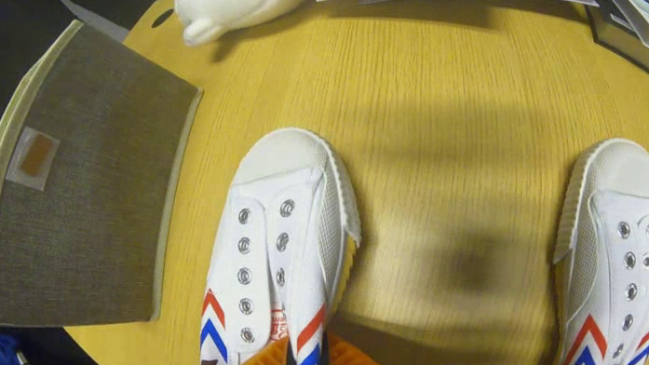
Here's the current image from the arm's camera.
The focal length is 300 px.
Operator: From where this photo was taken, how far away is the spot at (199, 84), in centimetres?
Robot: 31.3 centimetres
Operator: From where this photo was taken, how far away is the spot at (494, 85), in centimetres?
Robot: 19.0 centimetres
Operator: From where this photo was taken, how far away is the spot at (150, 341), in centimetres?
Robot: 22.7 centimetres
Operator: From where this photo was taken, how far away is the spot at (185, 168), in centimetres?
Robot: 27.3 centimetres
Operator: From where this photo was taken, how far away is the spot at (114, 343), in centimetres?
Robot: 24.7 centimetres
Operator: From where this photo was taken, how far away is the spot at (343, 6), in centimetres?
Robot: 27.2 centimetres
